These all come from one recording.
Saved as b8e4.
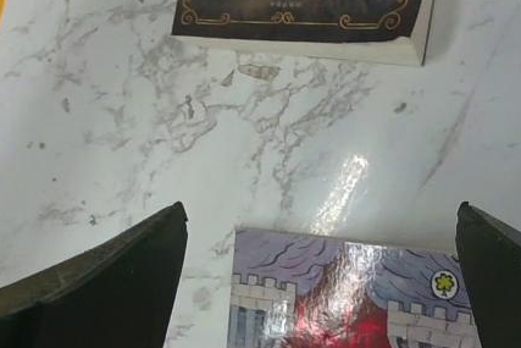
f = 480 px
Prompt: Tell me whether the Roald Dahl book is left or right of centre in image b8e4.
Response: Right.

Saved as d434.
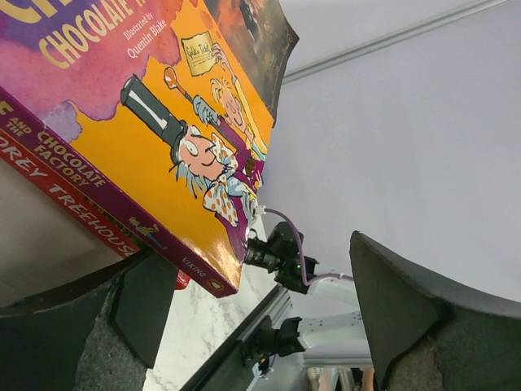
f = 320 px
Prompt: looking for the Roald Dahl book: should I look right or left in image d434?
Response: Left.

